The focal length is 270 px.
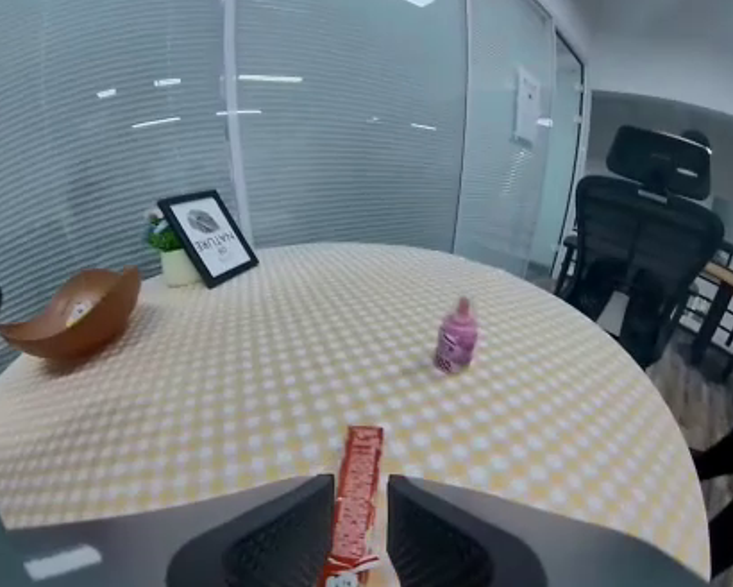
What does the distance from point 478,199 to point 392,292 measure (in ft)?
4.274

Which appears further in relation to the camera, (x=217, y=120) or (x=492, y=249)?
(x=492, y=249)

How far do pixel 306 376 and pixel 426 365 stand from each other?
0.117 meters

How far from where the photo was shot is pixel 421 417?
0.192 metres

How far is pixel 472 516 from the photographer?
5.7 centimetres

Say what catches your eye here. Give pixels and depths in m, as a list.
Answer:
- red packet (353, 509): 0.120 m

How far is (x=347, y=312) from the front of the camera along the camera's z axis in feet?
1.206

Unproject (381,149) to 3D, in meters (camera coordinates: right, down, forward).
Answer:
(0.059, -0.567, 1.033)

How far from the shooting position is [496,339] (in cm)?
29.7

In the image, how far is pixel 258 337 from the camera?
312mm

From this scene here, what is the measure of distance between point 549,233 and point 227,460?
9.537ft

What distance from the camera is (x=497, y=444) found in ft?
0.538

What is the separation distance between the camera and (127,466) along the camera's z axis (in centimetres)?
13.9

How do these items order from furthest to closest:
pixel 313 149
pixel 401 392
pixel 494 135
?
pixel 494 135 > pixel 313 149 > pixel 401 392

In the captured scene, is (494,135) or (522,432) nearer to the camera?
(522,432)

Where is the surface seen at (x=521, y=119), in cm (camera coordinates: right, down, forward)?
(94.5, -112.5, 147.1)

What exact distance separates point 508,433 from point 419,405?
0.245 feet

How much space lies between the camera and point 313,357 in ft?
0.896
